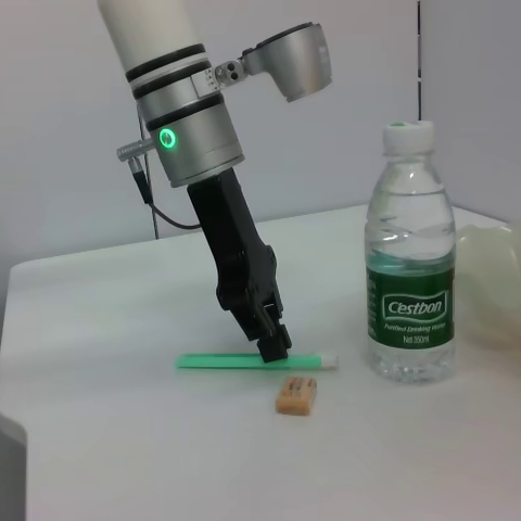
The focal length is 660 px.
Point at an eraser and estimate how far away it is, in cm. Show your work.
Pixel: (299, 394)
Edge pixels: (278, 393), (314, 397)
Span in pixels = sqrt((314 - 278)^2 + (397 - 393)^2) = 36 px
True span: about 2.5 cm
Distance from the camera = focal length * true span / span in pixels = 660 * 2.5 / 36 = 45.8 cm
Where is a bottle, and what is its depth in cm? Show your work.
Pixel: (410, 261)
Edge pixels: (410, 123), (410, 382)
Span in pixels = 382 - 123 = 259 px
True span: about 17.8 cm
Distance from the camera = focal length * true span / span in pixels = 660 * 17.8 / 259 = 45.4 cm
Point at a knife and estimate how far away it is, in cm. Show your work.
Pixel: (214, 360)
Edge pixels: (177, 361), (338, 361)
Span in pixels = 338 - 177 = 161 px
True span: about 12.7 cm
Distance from the camera = focal length * true span / span in pixels = 660 * 12.7 / 161 = 52.1 cm
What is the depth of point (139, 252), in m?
0.847
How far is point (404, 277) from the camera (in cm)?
44.2
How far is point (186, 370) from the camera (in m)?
0.515
